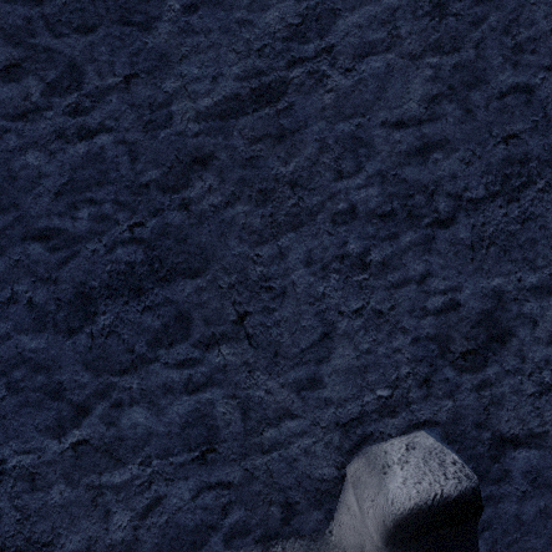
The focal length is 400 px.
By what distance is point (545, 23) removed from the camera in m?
1.82

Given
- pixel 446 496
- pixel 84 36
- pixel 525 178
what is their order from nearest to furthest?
1. pixel 446 496
2. pixel 525 178
3. pixel 84 36

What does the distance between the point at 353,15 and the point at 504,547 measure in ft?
8.77

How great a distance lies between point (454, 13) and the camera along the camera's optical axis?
6.19ft

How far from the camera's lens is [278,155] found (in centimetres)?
198

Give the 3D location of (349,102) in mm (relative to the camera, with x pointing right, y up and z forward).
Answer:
(374, 869, 1940)

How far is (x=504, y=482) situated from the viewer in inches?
70.6

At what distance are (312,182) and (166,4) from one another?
1.21 m

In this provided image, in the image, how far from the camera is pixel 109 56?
6.93 feet

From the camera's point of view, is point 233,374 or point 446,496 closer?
point 446,496

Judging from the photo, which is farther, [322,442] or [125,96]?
[125,96]

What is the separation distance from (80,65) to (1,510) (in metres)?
2.17

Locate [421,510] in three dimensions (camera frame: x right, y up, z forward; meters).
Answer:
(0.53, -0.84, 1.41)

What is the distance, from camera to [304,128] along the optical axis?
197 cm

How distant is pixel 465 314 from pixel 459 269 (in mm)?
216

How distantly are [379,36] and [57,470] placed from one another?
261cm

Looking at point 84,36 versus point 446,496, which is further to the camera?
point 84,36

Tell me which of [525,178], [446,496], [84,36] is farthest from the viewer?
[84,36]

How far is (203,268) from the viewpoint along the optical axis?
6.58 ft

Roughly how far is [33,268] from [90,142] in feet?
2.24

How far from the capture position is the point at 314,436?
6.25 ft

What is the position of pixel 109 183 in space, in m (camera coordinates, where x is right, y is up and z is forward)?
(-0.82, 0.47, 2.08)

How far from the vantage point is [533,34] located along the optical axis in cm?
183
